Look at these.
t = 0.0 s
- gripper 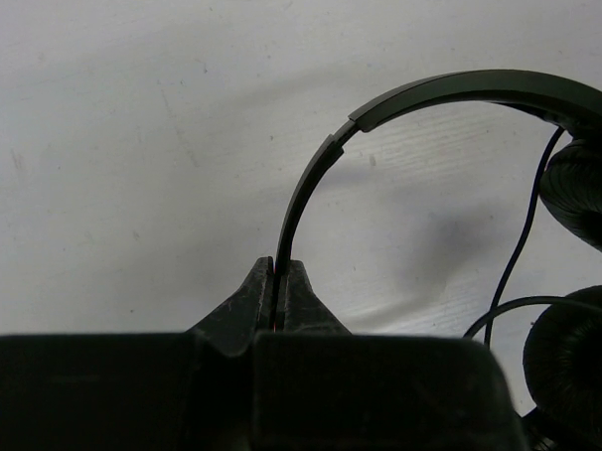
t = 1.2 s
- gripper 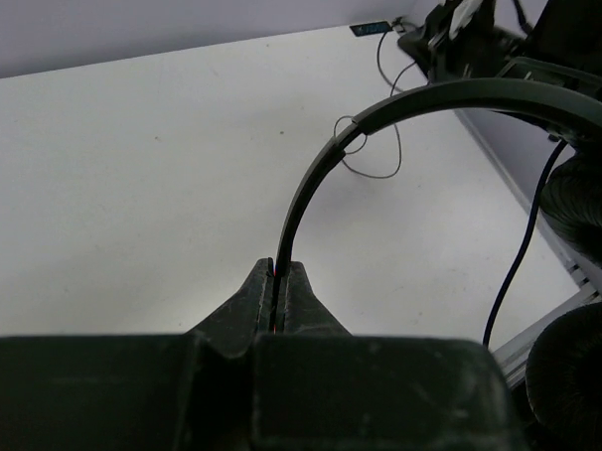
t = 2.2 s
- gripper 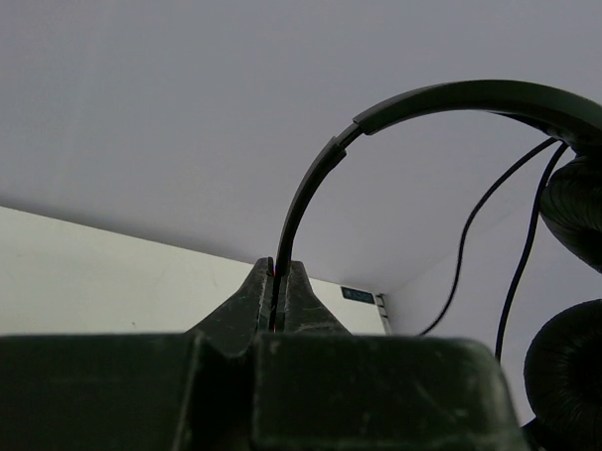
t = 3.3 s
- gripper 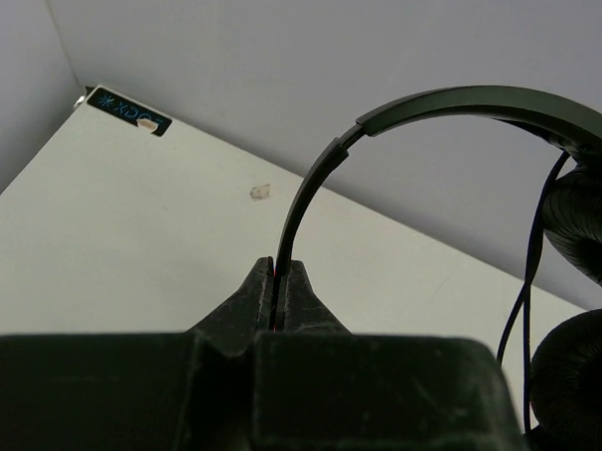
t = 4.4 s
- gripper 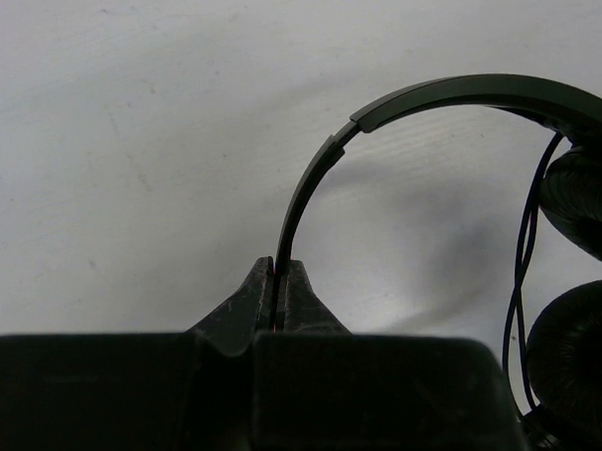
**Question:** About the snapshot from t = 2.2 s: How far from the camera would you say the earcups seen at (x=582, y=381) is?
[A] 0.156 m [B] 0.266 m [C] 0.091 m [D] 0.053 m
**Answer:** [A]

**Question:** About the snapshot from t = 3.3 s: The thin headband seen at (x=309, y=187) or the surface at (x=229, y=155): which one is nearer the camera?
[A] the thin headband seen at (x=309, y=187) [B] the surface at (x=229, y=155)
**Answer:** [A]

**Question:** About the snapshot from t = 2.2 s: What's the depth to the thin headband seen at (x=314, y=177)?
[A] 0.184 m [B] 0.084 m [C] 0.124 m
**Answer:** [C]

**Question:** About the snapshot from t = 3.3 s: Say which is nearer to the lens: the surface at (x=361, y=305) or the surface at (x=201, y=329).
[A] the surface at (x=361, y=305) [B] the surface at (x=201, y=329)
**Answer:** [B]

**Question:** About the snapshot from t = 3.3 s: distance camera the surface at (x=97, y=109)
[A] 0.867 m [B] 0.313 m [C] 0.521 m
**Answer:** [C]

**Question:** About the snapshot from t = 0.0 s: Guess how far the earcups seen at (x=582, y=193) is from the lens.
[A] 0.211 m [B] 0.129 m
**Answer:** [B]

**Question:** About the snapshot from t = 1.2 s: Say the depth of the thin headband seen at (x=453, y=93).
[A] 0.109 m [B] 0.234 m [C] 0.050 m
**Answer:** [A]

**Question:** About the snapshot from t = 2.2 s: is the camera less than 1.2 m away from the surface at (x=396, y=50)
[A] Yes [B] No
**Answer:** [A]

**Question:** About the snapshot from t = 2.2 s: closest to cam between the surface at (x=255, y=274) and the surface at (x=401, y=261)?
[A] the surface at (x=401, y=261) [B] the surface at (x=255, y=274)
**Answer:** [B]

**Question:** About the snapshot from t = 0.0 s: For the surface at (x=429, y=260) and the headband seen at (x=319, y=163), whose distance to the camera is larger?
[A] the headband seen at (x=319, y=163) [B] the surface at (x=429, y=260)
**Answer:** [B]

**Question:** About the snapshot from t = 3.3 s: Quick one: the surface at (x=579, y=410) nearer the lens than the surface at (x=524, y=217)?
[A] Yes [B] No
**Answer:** [A]

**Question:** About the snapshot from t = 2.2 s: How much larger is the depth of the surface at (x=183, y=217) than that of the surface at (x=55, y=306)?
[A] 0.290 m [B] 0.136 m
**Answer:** [B]

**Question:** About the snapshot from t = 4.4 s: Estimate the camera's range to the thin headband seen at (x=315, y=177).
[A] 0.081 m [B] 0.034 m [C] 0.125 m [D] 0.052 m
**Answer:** [C]

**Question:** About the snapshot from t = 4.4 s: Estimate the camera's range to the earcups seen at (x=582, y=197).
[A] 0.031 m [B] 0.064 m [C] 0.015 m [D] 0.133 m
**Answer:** [D]

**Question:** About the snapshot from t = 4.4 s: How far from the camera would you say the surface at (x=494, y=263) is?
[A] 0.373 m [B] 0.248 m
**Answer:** [B]

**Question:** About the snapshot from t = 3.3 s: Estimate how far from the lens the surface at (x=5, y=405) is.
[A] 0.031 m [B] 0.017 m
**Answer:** [A]

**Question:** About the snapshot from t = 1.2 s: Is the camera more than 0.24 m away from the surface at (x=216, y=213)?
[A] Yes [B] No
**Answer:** [A]

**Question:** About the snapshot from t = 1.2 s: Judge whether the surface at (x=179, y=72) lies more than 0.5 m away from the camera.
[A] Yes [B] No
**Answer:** [A]

